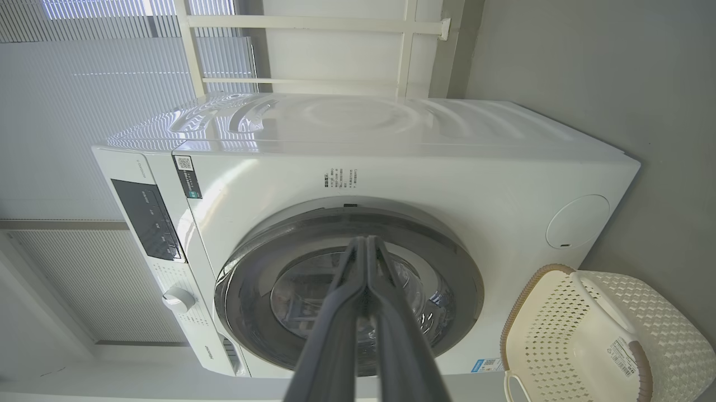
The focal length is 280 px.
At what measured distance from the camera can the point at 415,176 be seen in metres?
0.371

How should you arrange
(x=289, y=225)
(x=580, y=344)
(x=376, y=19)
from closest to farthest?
(x=289, y=225)
(x=580, y=344)
(x=376, y=19)

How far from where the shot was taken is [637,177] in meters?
0.397

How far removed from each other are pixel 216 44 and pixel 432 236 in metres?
1.075

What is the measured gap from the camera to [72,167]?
3.756 feet

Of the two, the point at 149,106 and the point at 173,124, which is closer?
the point at 173,124

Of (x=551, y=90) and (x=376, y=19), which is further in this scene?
(x=376, y=19)

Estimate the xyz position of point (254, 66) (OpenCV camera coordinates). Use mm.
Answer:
(-393, -513, 1043)

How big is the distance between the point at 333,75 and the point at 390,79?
23.3cm

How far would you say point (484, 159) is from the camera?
1.184 feet

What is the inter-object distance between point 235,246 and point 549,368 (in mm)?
583

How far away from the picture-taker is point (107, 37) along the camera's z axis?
0.934 meters

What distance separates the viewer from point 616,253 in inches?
16.89

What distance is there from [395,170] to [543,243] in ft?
0.973

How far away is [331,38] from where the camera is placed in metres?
1.020

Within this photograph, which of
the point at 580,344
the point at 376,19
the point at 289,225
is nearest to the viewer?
the point at 289,225

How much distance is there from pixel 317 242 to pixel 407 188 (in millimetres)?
144

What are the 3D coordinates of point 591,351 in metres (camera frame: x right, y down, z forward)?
(0.427, 0.277, 0.480)

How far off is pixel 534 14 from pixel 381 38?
0.542m

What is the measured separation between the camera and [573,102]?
1.710ft

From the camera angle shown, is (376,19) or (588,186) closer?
(588,186)

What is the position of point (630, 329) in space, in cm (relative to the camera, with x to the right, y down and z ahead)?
(28.7, 13.7, 27.4)

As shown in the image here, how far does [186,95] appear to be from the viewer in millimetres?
1048
